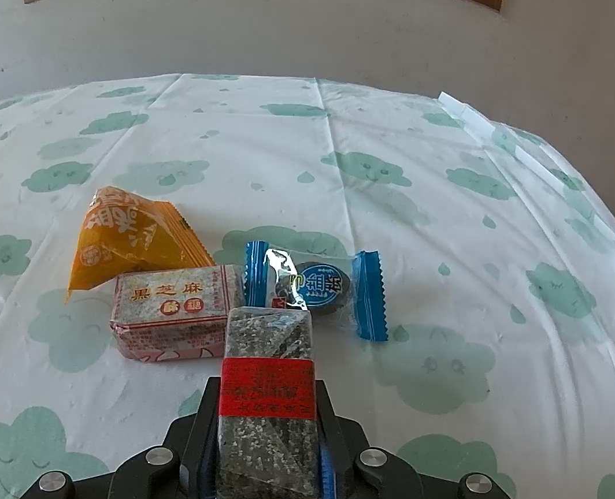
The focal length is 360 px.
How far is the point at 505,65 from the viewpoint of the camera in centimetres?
92.2

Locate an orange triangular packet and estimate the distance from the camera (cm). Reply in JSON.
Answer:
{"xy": [130, 247], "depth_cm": 14.0}

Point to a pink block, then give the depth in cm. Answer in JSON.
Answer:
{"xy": [173, 319], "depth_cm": 11.7}

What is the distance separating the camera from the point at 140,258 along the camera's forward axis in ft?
0.462

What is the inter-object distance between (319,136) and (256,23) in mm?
858

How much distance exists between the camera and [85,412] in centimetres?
10.6

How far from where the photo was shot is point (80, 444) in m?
0.096

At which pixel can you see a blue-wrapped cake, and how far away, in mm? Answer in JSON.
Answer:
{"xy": [317, 286], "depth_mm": 143}

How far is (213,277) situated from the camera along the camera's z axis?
13.4cm

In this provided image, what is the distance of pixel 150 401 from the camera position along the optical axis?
115mm

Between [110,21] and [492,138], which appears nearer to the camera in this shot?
[492,138]

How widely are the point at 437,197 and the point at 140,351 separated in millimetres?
219

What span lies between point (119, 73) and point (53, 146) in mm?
952

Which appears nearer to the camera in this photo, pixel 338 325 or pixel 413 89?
pixel 338 325

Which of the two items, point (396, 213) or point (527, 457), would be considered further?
point (396, 213)

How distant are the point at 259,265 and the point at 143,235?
0.055 m

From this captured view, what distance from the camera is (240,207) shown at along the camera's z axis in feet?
0.685

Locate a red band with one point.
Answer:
(265, 368)

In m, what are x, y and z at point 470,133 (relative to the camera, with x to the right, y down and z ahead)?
(0.197, -0.143, 0.381)

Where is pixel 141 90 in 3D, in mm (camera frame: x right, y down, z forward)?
(-198, -207, 380)

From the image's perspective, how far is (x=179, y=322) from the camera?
4.61 inches
